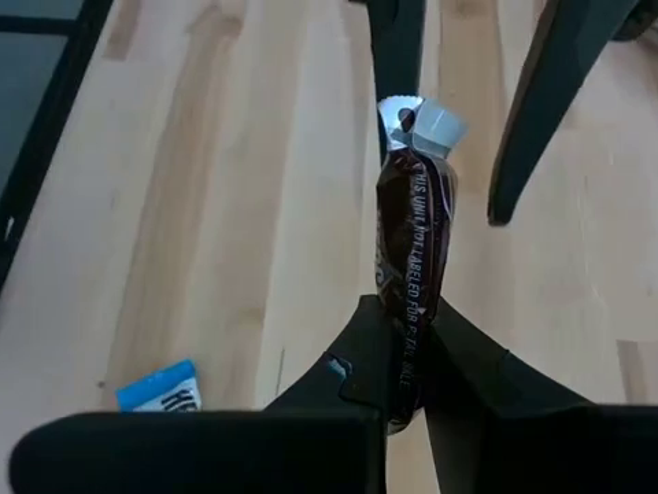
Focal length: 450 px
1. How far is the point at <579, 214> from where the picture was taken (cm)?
23.7 centimetres
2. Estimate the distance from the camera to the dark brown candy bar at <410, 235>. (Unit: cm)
8.7 centimetres
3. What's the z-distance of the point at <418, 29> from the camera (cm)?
10.2 centimetres
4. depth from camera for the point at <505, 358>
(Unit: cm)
7.3 centimetres
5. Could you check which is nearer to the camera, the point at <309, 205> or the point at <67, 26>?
The point at <309, 205>
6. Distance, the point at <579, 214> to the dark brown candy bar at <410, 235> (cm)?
19.5 centimetres
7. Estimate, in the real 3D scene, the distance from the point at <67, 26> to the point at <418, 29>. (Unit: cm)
31.7 centimetres
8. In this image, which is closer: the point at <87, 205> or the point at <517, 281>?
The point at <517, 281>
